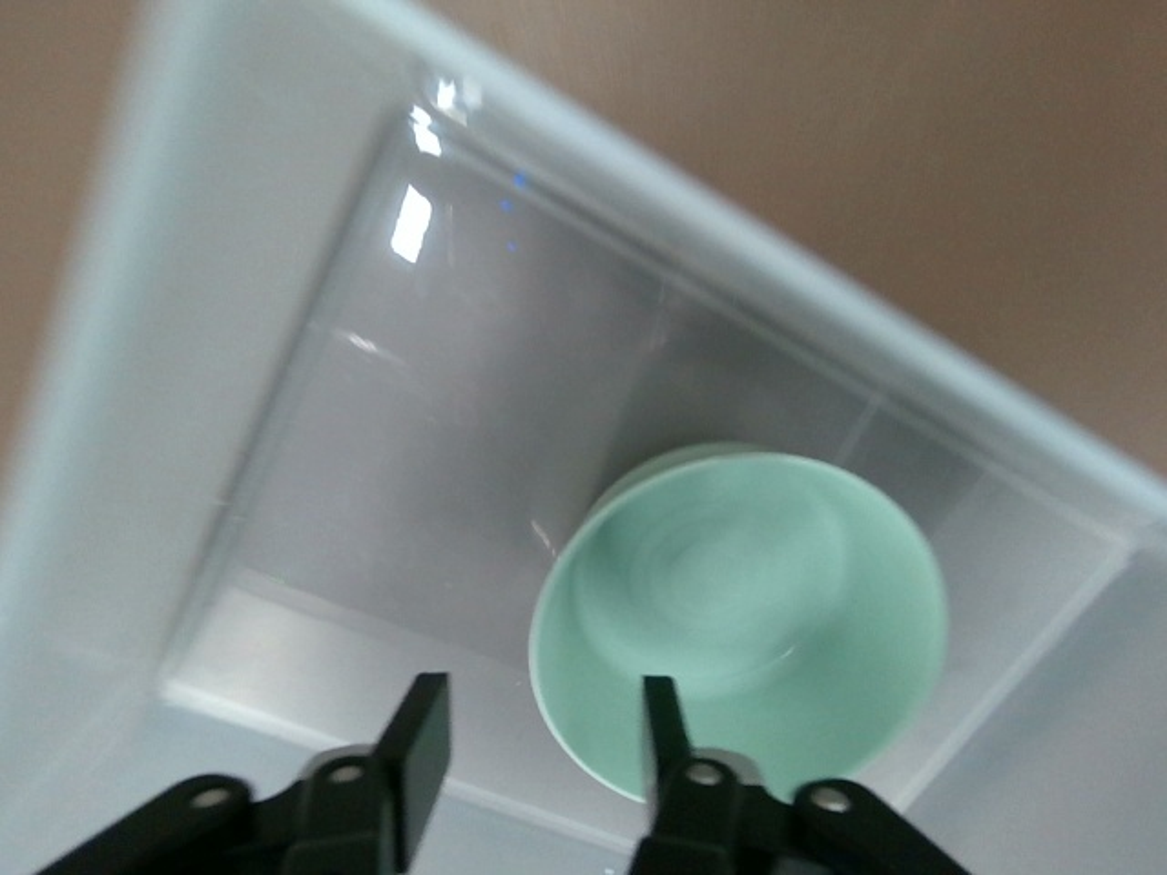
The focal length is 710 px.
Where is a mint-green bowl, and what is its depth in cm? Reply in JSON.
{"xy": [748, 620], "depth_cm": 25.0}
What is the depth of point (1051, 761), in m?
0.268
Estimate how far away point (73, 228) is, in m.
0.195
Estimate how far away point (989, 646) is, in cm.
27.5
